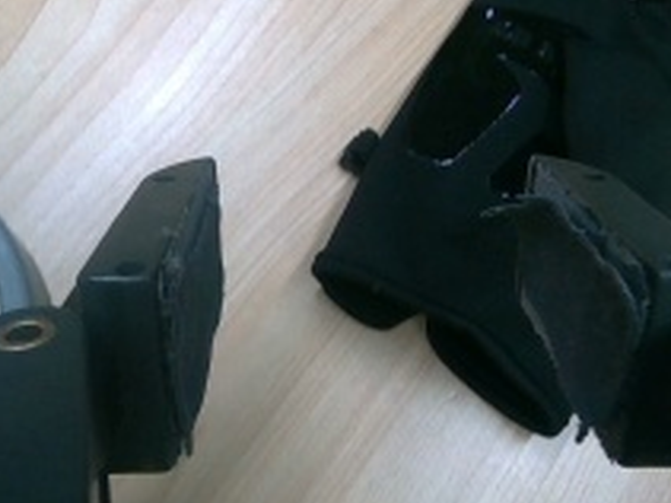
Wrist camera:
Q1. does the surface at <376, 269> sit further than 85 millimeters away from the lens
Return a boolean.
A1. true

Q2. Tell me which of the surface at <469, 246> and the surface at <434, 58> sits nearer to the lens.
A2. the surface at <469, 246>

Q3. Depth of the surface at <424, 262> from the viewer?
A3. 181 millimeters

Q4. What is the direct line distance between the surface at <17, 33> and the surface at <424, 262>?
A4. 149 millimeters

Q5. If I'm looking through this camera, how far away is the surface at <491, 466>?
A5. 190 millimeters

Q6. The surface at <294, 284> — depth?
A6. 200 millimeters

